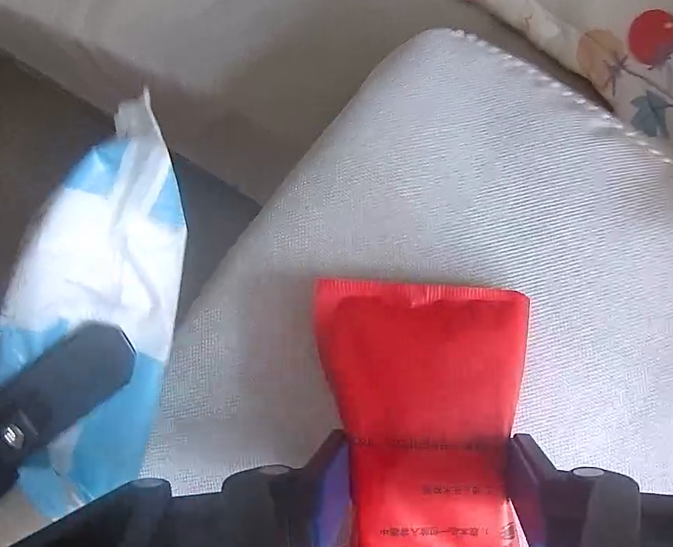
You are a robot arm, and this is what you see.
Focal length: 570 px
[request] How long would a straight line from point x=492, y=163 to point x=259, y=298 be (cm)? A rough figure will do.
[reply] 9 centimeters
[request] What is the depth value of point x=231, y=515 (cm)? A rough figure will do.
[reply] 8 centimeters
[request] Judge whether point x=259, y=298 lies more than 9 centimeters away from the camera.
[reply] yes
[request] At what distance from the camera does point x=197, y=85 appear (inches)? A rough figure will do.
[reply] 13 inches
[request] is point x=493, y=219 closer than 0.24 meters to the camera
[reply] yes
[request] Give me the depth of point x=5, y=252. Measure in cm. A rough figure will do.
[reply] 86 centimeters
